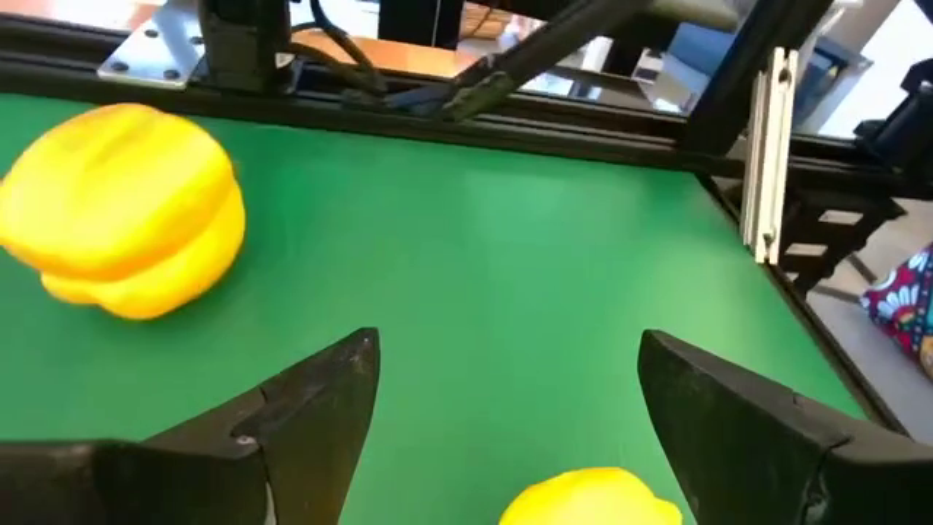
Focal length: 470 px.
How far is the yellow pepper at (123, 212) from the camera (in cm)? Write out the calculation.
Real span ≈ 8.5 cm
Opposite edges: (47, 291), (204, 130)
Span in the image = √((204 - 47)² + (291 - 130)²) = 225 px
Depth = focal length × real span / span in the image = 470 × 8.5 / 225 = 17.8 cm
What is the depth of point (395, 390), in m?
0.091
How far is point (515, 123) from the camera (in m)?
0.373
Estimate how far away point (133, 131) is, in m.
0.180
